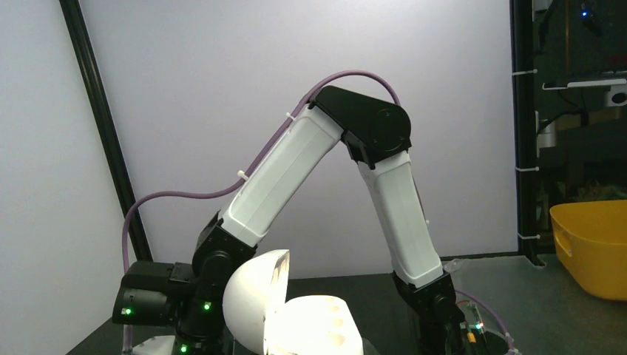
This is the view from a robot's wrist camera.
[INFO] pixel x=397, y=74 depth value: 0.727 meters.
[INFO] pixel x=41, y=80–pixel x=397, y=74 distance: 0.800 meters.
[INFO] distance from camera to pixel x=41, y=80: 0.711 meters.
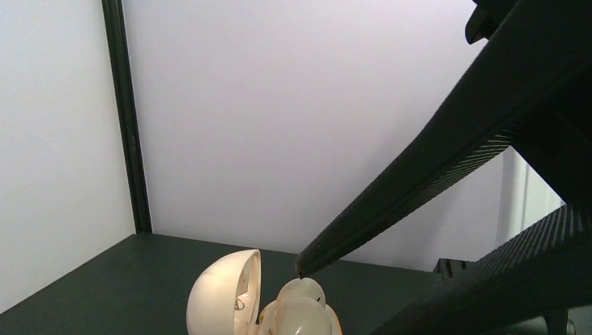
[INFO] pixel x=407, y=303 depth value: 0.587 meters.
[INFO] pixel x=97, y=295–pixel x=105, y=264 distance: 0.114 meters.
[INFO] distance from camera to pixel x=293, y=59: 0.700 meters.
